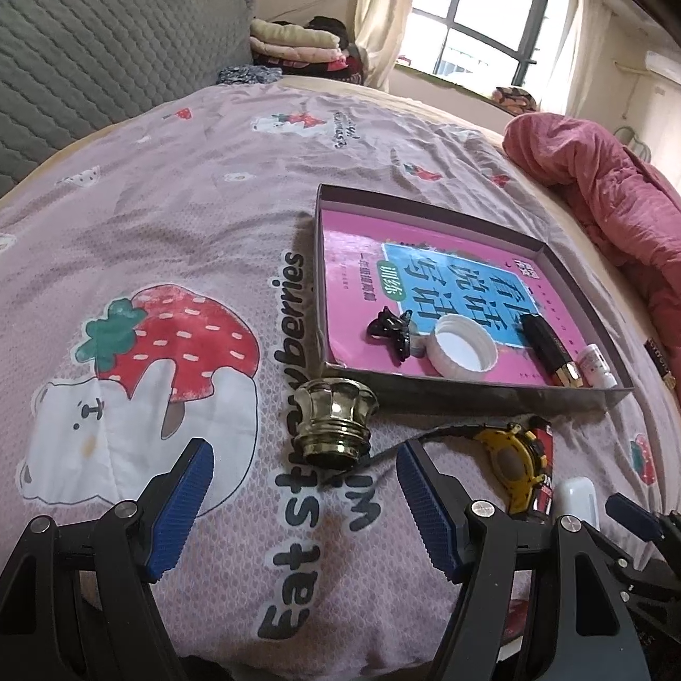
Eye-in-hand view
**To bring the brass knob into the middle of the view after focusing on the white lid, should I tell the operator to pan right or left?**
Left

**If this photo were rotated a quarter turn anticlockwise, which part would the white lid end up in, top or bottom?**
Top

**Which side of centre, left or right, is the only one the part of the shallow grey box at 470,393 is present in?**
Right

